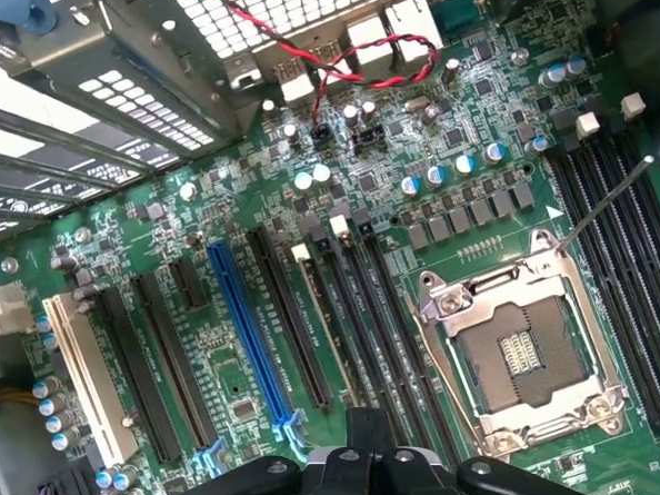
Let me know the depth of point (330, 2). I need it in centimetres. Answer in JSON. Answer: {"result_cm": 16.7}
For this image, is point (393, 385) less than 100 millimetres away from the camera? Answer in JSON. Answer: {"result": false}
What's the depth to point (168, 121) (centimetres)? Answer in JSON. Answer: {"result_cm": 16.4}
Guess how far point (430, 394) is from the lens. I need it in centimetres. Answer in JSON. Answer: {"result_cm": 20.4}
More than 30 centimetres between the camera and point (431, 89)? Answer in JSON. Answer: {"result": false}
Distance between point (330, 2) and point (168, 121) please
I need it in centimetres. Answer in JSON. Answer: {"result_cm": 7.6}
